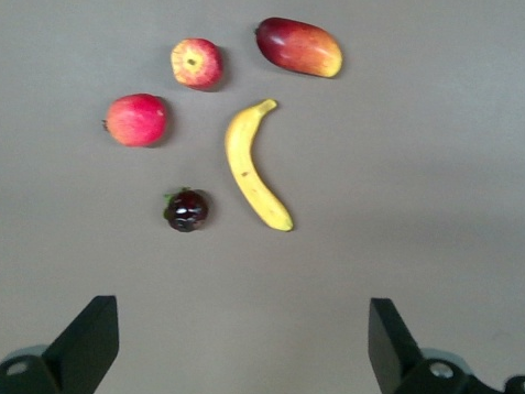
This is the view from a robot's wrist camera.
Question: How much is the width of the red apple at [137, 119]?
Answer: 3.1 in.

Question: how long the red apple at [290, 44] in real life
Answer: 4.7 in.

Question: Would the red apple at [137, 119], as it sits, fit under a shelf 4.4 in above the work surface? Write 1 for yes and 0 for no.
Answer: 1

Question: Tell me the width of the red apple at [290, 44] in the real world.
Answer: 2.4 in.

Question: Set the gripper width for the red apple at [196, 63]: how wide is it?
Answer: 2.6 in.

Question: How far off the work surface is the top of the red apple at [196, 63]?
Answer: 2.4 in.

